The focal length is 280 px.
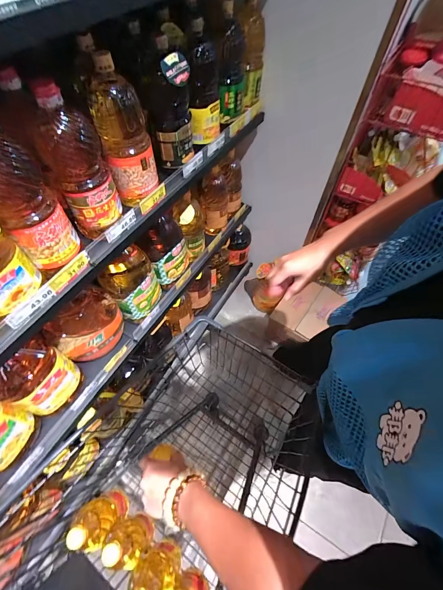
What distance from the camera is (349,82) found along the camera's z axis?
1402 mm

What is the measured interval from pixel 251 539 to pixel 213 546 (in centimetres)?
4.8

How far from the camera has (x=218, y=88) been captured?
0.78 m

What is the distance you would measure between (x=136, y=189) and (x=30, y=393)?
0.54 metres

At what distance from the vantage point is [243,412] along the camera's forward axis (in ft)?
2.98

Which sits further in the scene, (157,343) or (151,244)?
(157,343)

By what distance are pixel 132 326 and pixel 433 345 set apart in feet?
2.83

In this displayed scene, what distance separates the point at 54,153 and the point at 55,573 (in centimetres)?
81.2

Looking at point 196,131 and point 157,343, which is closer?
point 196,131

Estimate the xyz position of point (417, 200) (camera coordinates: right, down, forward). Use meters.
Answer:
(0.308, -0.150, 0.456)

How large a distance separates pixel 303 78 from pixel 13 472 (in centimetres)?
171.5

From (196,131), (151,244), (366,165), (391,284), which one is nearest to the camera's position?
(391,284)

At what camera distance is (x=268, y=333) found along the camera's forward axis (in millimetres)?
1546

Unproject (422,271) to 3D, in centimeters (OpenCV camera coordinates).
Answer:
(19.4, -2.3, 27.9)

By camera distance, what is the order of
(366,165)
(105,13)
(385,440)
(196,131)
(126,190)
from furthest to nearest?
1. (366,165)
2. (196,131)
3. (126,190)
4. (105,13)
5. (385,440)

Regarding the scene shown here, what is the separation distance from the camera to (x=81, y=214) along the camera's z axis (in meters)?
0.57

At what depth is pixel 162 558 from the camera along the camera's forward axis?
65.3cm

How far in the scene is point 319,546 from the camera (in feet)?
3.28

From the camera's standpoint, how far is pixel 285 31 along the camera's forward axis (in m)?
0.97

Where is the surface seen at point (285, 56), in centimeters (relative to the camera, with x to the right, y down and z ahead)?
(23.3, -87.2, 104.4)

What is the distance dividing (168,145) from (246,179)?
662 mm

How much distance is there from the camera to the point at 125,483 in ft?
3.69

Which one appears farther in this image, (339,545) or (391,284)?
(339,545)
